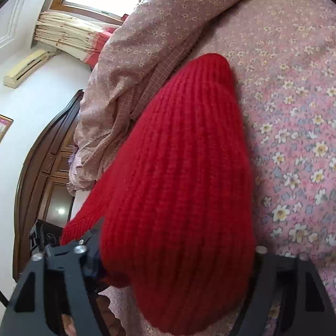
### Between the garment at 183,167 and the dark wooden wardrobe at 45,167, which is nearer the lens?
garment

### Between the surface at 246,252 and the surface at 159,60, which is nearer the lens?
surface at 246,252

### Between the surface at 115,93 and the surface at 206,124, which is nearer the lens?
surface at 206,124

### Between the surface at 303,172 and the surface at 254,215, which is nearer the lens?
surface at 303,172

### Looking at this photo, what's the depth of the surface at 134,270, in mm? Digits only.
61

